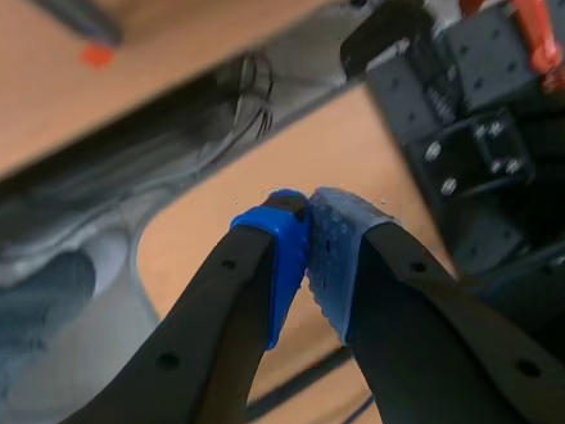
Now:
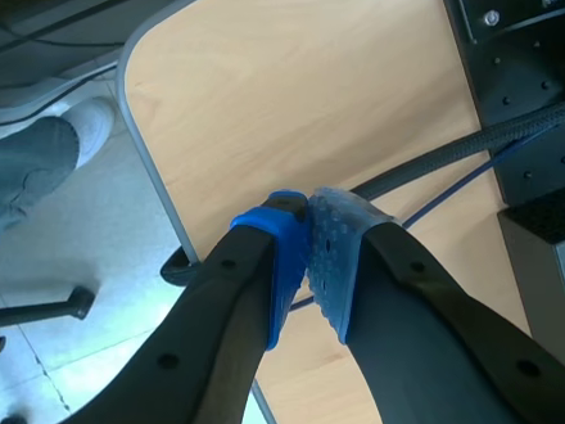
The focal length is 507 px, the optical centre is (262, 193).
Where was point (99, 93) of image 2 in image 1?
[114, 223]
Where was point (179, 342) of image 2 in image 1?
on the gripper
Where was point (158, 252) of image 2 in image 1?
hidden
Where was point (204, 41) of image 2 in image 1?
[203, 220]
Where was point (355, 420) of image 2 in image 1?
out of view
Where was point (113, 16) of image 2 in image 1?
[125, 171]
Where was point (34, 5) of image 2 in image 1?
[56, 176]
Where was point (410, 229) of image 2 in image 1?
hidden
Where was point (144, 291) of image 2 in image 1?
hidden
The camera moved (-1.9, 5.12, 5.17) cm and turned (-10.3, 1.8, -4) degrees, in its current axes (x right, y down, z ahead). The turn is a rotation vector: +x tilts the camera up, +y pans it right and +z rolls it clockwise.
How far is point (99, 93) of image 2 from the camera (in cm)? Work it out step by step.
Match in image 1: (114, 223)
Lens distortion: small
Without the rotation = (114, 223) rotated by (10.3, -1.8, 4) degrees = (97, 120)
Shift in y = 120 - 93 = 27 px
Pixels from centre = 120 - 193 = -73 px
Depth = (focal length · move down - pixels from centre · move ahead) / shift = (507 · 5.12 - (-73) · 5.17) / 27 = (2595.84 - (-377.41)) / 27 = 2973.25 / 27 = 110.1 cm
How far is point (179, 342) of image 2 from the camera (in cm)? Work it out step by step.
Match in image 1: it moves with the camera, so can't triangulate
Estimated depth ≈ 7.3 cm
